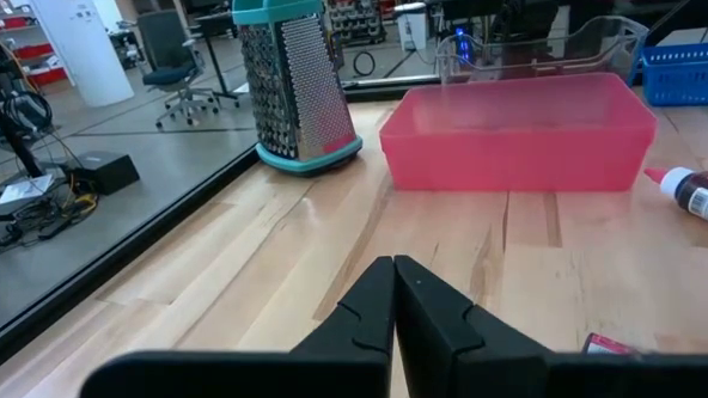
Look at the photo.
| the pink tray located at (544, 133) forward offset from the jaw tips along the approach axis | 0.247 metres |
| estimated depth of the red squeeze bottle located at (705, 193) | 0.297 metres |
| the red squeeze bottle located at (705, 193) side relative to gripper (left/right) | right |
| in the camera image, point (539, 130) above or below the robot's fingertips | above |
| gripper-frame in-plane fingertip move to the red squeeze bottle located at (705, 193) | right: 0.258 metres, then down: 0.039 metres |
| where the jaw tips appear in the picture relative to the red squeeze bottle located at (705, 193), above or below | below |
